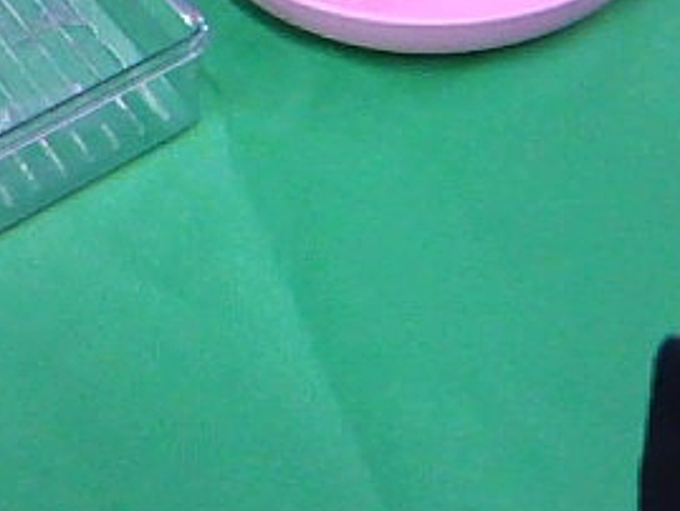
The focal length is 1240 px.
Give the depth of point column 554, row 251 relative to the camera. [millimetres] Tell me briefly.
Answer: The z-distance from the camera to point column 554, row 251 is 431 mm.
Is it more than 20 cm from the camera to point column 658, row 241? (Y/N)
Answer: Y
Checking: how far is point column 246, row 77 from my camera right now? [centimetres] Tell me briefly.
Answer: The distance from the camera to point column 246, row 77 is 47.4 cm.
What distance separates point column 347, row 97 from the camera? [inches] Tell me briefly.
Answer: In this image, the depth of point column 347, row 97 is roughly 18.5 in.
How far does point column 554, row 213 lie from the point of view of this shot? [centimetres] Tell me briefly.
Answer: From the lens, point column 554, row 213 is about 44.0 cm away.
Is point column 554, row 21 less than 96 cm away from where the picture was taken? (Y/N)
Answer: Y
